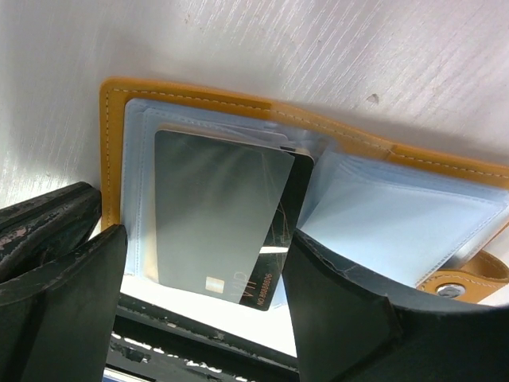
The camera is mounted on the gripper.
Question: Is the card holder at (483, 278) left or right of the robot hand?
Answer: right

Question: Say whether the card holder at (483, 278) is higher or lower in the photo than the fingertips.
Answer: lower

